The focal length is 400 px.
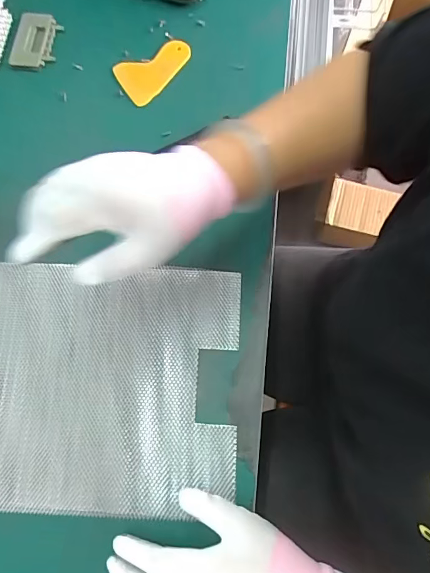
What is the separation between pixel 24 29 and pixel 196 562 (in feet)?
2.107

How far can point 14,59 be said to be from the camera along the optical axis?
52.5cm

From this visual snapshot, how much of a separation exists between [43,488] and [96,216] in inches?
10.32

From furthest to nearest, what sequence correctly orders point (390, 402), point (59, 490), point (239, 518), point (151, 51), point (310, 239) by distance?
1. point (310, 239)
2. point (151, 51)
3. point (59, 490)
4. point (239, 518)
5. point (390, 402)

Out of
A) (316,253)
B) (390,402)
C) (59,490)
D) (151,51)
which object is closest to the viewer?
(390,402)

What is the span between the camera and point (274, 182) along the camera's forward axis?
378mm

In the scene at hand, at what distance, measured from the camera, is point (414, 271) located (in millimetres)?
289

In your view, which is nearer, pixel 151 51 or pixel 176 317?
pixel 176 317

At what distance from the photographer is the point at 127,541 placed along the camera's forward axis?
1.014 feet

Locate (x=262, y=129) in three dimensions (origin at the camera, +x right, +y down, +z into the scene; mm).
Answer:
(38, -128, 352)

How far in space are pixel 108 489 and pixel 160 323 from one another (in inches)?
6.76

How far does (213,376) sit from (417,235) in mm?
220

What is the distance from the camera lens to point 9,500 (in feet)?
1.119

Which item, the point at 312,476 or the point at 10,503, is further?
the point at 312,476

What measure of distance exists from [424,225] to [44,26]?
0.538m

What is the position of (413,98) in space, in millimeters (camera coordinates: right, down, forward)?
(144, -136, 323)

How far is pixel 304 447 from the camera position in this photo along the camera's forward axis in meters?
0.535

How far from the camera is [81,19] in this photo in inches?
22.14

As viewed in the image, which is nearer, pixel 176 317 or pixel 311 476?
pixel 176 317

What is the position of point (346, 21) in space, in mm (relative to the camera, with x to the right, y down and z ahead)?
(250, -505, 854)

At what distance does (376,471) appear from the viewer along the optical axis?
0.277 meters

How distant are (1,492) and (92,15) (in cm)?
59.3

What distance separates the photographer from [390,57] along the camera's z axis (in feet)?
1.185
